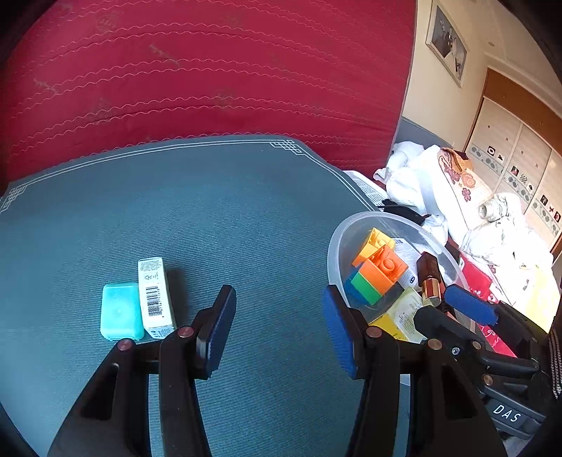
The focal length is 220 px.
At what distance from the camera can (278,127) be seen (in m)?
0.598

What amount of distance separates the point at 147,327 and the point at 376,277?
0.187 meters

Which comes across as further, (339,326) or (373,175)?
(373,175)

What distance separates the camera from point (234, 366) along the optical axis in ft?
0.484

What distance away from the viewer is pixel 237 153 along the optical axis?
40.9cm

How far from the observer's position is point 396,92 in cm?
78.3

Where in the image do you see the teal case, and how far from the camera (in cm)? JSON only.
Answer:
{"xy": [119, 311], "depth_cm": 13.5}

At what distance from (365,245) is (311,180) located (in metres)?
0.201

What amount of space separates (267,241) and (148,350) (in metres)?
0.194

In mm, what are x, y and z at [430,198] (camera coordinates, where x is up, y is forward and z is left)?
(107, 519, -453)

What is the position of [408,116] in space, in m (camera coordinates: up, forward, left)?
(0.901, 1.237, -0.994)

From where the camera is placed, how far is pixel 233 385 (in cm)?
13.6

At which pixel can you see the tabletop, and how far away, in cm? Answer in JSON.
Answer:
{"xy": [246, 218], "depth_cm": 27.3}

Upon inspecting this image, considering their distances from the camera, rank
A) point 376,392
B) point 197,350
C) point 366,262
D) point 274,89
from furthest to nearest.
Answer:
point 274,89 > point 366,262 > point 197,350 > point 376,392

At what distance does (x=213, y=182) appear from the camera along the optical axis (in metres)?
0.316

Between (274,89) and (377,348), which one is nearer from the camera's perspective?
(377,348)

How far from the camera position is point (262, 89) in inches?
19.55

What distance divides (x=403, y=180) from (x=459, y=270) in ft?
1.524

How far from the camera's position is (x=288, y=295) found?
20.7 centimetres
